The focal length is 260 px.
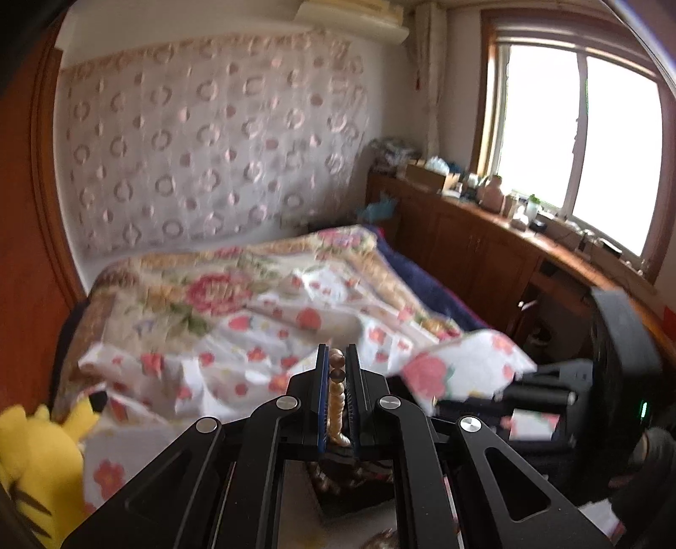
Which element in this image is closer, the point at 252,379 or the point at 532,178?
the point at 252,379

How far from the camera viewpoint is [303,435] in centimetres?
6.9

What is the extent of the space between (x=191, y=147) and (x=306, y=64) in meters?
0.993

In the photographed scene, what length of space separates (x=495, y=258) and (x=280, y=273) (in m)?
1.111

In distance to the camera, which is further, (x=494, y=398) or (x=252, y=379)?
(x=252, y=379)

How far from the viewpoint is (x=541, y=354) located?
1.170 metres

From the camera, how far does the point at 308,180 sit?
1.858 meters

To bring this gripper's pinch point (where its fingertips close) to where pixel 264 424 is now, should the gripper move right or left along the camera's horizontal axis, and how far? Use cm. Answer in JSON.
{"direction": "left", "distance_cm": 2.2}

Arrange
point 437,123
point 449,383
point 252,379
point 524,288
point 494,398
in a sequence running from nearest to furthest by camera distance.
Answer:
1. point 494,398
2. point 449,383
3. point 252,379
4. point 524,288
5. point 437,123

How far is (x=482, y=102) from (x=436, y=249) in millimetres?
1199

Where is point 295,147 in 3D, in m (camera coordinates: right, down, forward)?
(-0.304, -1.018, 1.678)

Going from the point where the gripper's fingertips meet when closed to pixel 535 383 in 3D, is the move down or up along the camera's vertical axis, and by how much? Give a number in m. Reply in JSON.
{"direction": "down", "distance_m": 0.040}

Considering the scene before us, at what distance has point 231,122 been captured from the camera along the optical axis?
1.379 meters

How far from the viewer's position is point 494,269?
1248mm

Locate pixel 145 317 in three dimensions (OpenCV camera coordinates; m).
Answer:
(-0.652, 0.103, 0.705)

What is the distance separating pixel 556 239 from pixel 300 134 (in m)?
1.848

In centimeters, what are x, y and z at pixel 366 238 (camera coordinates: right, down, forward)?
(14.4, -24.5, 128.3)

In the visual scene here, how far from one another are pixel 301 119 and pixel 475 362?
185.4 cm

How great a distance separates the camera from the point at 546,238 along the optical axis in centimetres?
112.7

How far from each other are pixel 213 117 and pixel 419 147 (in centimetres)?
160.6

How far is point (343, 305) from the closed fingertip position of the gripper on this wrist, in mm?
750

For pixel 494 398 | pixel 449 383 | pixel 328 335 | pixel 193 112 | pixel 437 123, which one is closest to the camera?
pixel 494 398

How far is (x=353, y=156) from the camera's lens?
1.901 m

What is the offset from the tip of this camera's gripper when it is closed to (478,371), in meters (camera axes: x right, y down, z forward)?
(0.214, 0.093, 0.211)

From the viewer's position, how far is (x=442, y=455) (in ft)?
0.215

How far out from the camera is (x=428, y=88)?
1.498m
